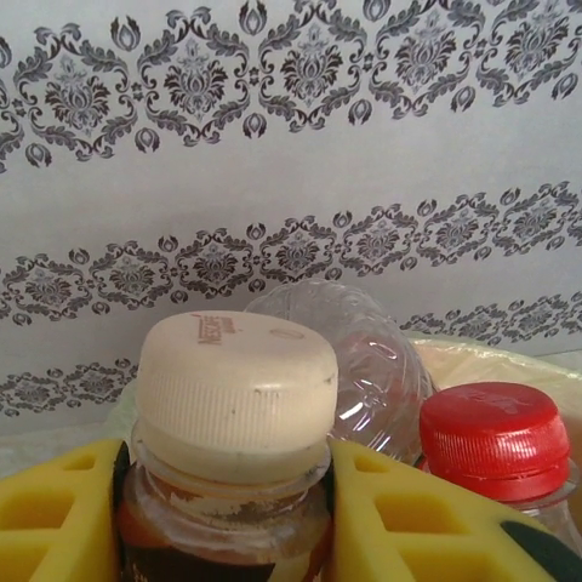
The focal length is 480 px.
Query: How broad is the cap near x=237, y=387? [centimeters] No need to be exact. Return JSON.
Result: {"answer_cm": 3}
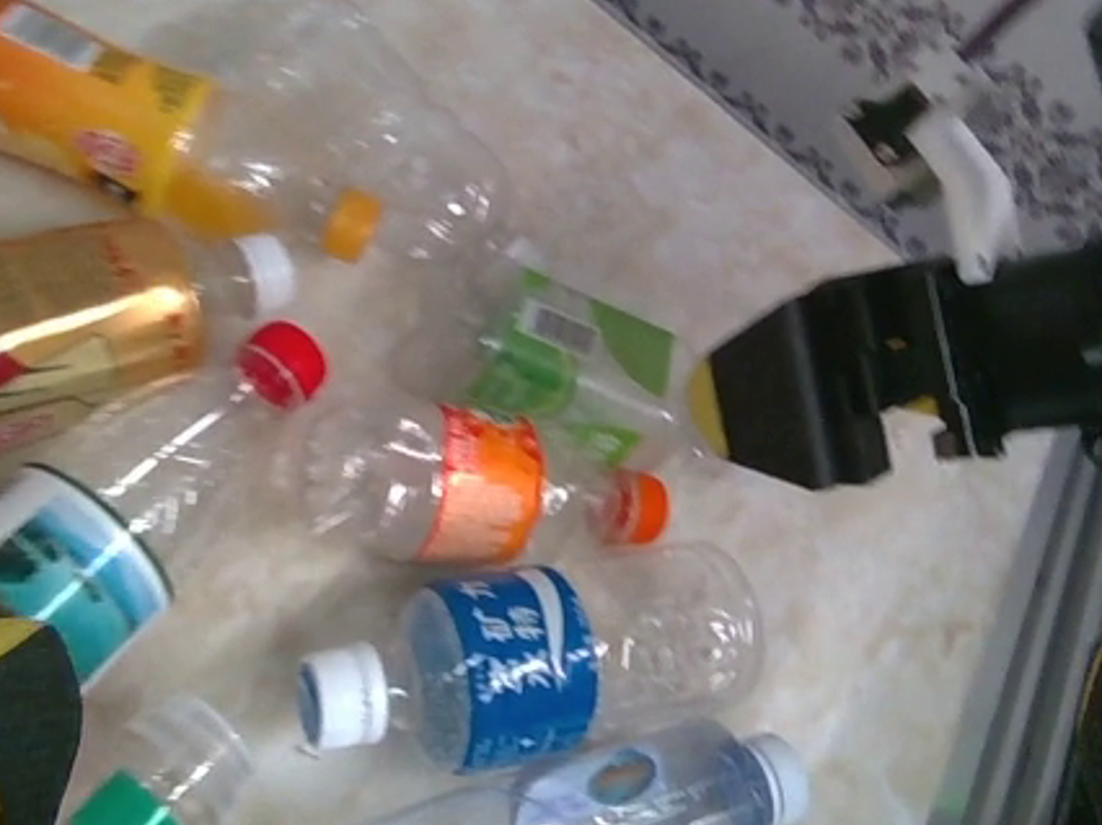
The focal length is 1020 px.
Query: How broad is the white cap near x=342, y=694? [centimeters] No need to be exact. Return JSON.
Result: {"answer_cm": 3}
